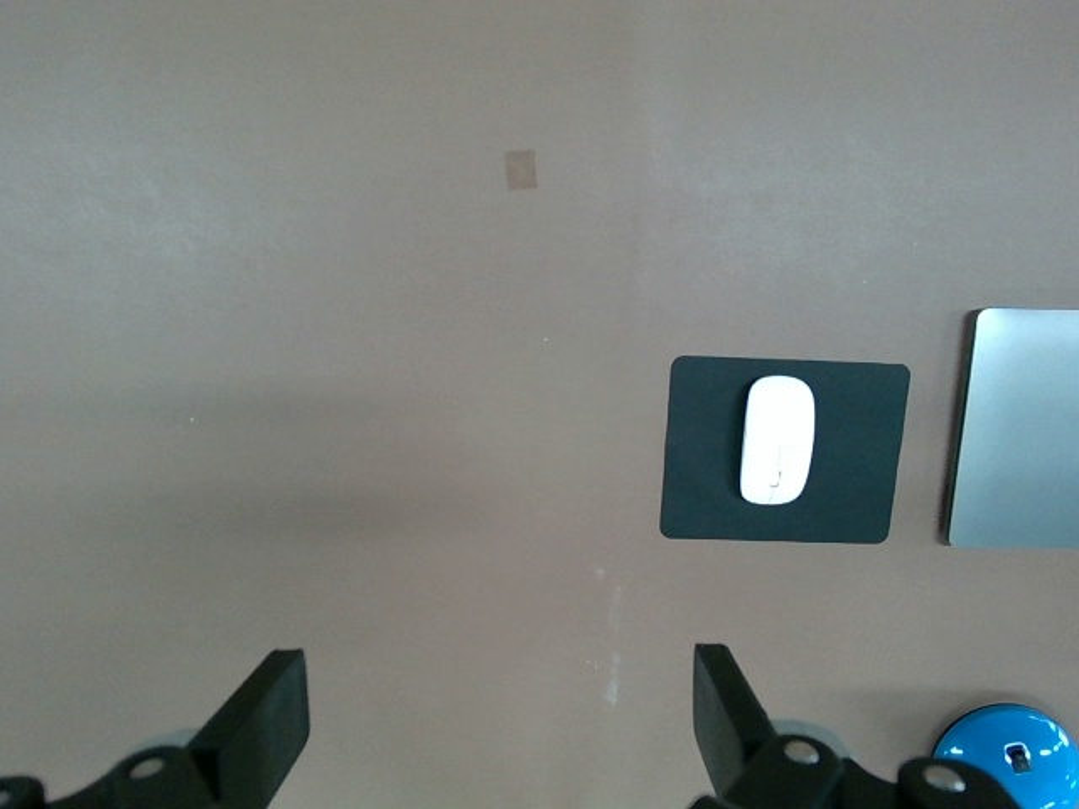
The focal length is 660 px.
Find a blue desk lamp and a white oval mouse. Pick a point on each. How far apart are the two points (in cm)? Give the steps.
Blue desk lamp: at (1007, 759), depth ≈ 59.9 cm
White oval mouse: at (778, 439), depth ≈ 55.2 cm
Gap in the image plane ≈ 37.6 cm
Depth gap = 59.9 - 55.2 = 4.7 cm
Total distance = sqrt(gap in the image plane^2 + depth gap^2) = sqrt(37.6^2 + 4.7^2) = 37.9 cm
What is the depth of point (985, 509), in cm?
57.3
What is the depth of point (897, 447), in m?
0.567
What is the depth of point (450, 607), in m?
0.589
